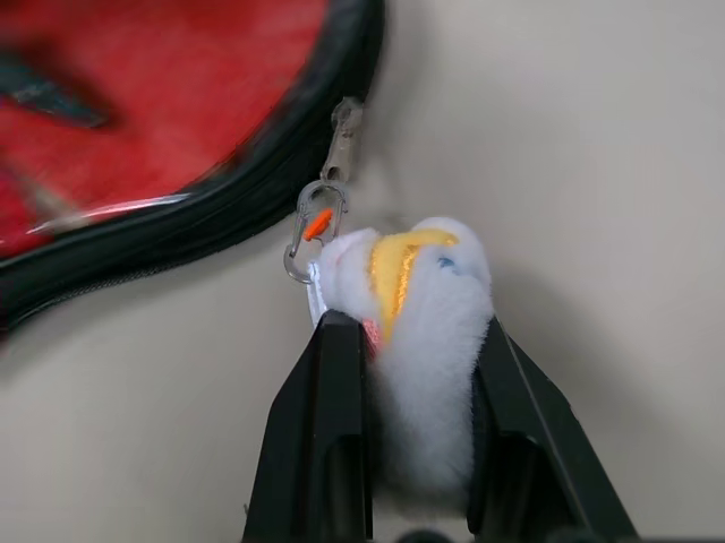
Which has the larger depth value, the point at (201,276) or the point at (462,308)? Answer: point at (201,276)
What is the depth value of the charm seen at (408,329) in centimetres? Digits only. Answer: 7.0
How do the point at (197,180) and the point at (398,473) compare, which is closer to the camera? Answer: point at (398,473)
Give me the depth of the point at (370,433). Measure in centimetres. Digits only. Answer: 6.9
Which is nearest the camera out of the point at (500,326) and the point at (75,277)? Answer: point at (500,326)
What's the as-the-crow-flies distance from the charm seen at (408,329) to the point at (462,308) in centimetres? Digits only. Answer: 0.9
